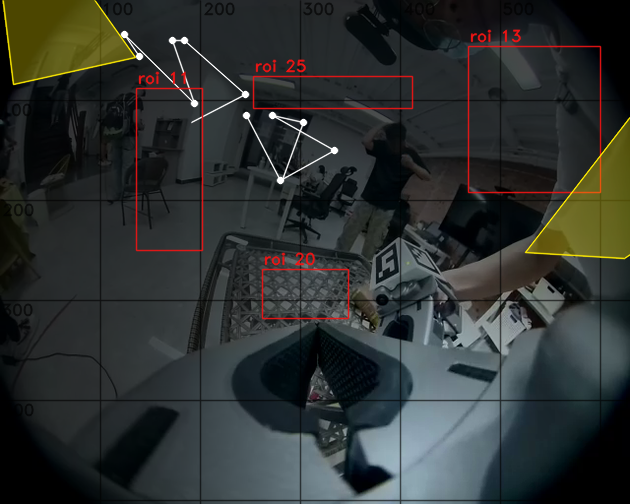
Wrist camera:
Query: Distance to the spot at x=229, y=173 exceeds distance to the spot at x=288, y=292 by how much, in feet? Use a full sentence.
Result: From the viewpoint, the spot at x=229, y=173 is farther than the spot at x=288, y=292 by approximately 11 feet.
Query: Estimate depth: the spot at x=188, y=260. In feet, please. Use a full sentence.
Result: Along the camera's viewing axis, the spot at x=188, y=260 is 3 feet out.
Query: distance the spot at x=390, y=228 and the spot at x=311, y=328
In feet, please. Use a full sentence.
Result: The spot at x=311, y=328 lies at a distance from the spot at x=390, y=228 of about 8 feet.
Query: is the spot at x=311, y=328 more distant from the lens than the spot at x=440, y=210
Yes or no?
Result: no
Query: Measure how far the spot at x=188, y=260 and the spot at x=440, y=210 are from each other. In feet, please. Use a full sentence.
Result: Taking depth into account, the spot at x=188, y=260 and the spot at x=440, y=210 are 12 feet apart.
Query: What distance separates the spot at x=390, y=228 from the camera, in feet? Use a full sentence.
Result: From the viewpoint of this photo, the spot at x=390, y=228 is 7 feet away.
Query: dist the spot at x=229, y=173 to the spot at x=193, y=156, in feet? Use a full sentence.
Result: Measured point to point, the spot at x=229, y=173 and the spot at x=193, y=156 are 5 feet apart.
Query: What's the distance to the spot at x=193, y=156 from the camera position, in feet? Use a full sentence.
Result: The estimated depth of the spot at x=193, y=156 from the camera is 8 feet.
